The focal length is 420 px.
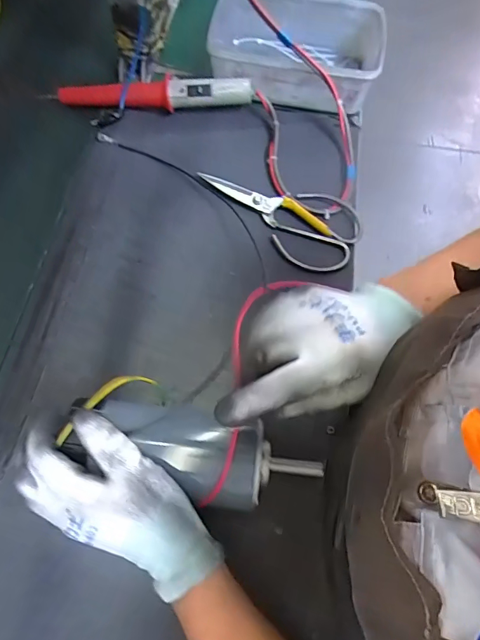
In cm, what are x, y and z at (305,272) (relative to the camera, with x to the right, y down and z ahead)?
(7.3, -5.3, 47.4)

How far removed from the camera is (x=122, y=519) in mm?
274

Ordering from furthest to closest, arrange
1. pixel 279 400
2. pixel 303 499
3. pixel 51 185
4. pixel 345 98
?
pixel 345 98, pixel 51 185, pixel 303 499, pixel 279 400

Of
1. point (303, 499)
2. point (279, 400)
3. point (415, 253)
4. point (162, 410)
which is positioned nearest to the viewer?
point (279, 400)

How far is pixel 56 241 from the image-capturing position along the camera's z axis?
0.481 m

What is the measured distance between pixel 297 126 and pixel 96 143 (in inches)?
10.47

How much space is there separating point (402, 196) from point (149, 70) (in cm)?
112.2

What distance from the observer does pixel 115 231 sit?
49.0 centimetres

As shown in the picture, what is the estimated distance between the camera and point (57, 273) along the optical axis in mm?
465

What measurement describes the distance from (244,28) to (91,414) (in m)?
0.628

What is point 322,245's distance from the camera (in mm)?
489

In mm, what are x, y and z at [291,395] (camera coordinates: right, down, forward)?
(31, 47, 258)

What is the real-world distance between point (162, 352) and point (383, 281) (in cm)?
22.3

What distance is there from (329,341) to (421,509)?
105 mm

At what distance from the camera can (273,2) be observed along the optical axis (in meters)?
0.646

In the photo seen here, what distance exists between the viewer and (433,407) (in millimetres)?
230

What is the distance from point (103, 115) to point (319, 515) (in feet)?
1.783

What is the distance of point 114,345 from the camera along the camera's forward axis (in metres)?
0.427

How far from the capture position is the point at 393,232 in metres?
1.502

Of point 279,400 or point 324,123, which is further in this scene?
point 324,123

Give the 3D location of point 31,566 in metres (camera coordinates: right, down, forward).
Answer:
(-0.172, 0.203, 0.348)

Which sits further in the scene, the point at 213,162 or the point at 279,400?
the point at 213,162

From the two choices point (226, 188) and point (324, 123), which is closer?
point (226, 188)
